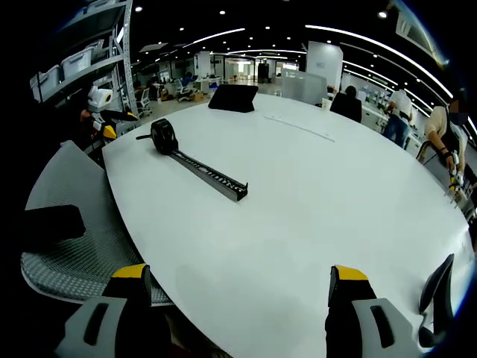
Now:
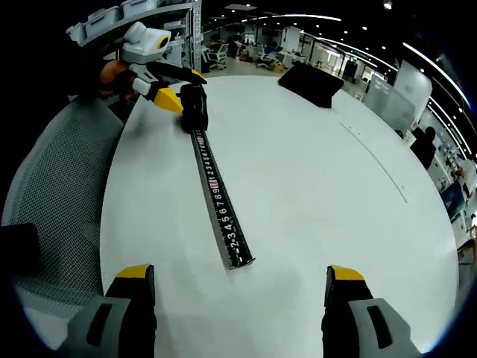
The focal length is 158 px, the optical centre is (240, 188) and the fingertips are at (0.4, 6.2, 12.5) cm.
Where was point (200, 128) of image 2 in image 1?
[175, 148]
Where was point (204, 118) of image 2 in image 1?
[175, 142]
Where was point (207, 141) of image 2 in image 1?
[185, 155]
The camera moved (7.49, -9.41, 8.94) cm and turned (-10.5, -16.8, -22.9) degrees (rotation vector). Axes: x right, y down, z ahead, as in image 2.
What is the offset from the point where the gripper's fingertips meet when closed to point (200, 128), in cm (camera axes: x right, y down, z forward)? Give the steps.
Same point in image 1: (175, 148)
Lens distortion: too large to triangulate
Depth by eye ~ 27.0 cm
Right of the camera ~ -7.3 cm
Down from the camera ~ -11.1 cm
Offset = (right, down, depth) - fingertips = (-7.3, -11.1, 27.0) - (0.4, 6.2, 12.5) = (-7.7, -17.3, 14.5) cm
Would closing now pinch that exact spot? no
